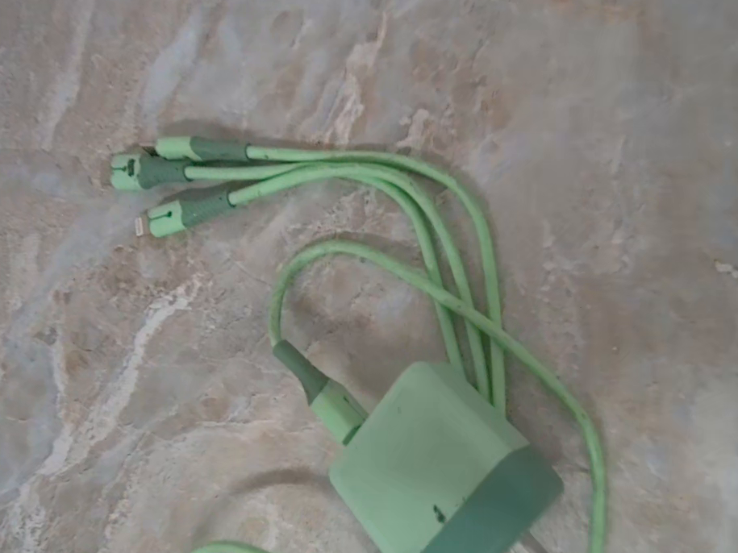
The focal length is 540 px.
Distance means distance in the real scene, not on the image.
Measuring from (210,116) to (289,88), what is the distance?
0.030 meters

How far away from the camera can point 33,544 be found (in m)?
0.209

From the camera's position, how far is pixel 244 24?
0.201 m

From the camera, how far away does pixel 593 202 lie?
0.487 ft

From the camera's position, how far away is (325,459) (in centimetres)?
16.8

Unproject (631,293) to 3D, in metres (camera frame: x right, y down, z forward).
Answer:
(0.072, 0.005, 0.141)

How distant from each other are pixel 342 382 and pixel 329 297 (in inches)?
1.00

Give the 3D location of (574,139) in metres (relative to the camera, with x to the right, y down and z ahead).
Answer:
(0.058, -0.035, 0.153)

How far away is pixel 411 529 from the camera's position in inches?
4.85

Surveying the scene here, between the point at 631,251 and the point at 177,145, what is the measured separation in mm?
145

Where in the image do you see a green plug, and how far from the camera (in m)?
[438,468], 0.123 m

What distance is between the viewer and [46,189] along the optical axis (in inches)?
8.89

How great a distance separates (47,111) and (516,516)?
0.217m

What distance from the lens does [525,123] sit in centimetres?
15.9

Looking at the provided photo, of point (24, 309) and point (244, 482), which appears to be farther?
point (24, 309)

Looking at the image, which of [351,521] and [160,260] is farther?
[160,260]

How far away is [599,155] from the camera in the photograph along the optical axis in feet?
0.491

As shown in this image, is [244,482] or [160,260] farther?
[160,260]
